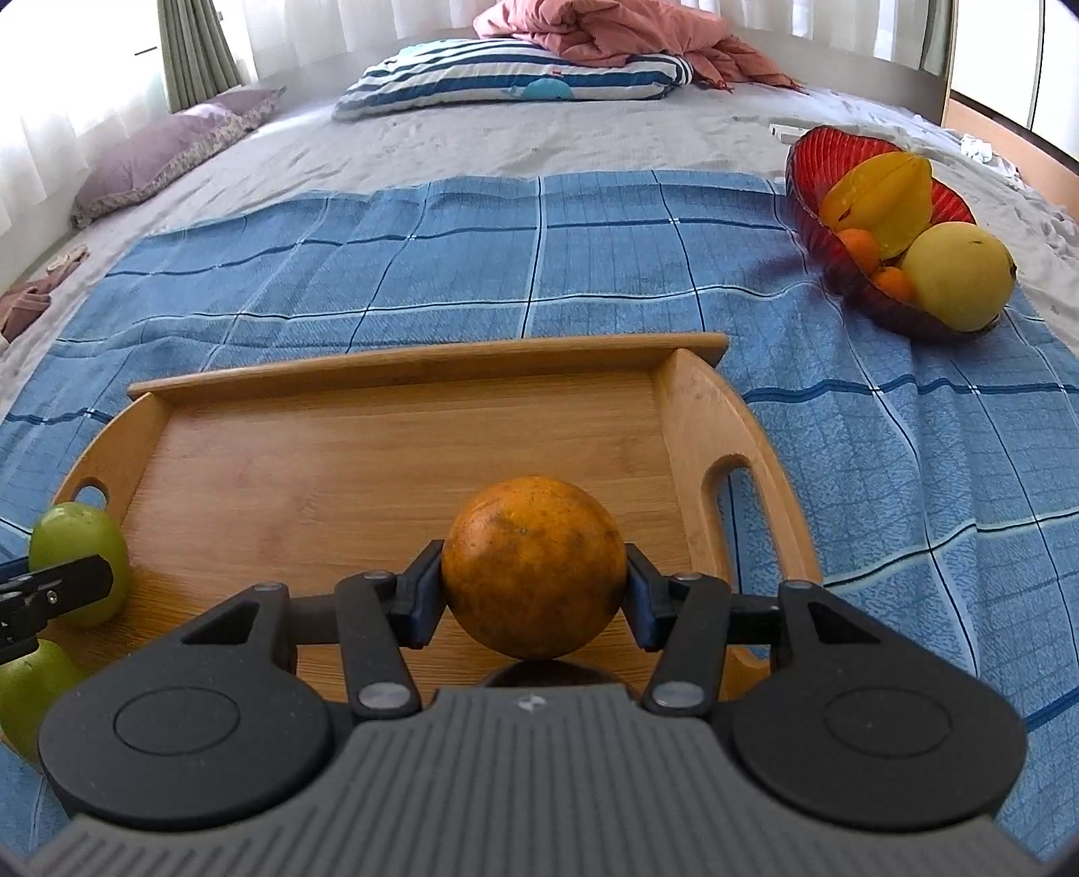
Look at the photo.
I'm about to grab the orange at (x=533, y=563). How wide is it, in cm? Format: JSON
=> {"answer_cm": 4.4}
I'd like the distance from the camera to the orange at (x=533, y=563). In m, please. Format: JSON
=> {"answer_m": 0.109}
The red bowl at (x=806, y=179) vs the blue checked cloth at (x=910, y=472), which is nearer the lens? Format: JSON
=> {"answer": "blue checked cloth"}
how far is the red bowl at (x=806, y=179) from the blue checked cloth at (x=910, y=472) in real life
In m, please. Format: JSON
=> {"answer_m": 0.250}
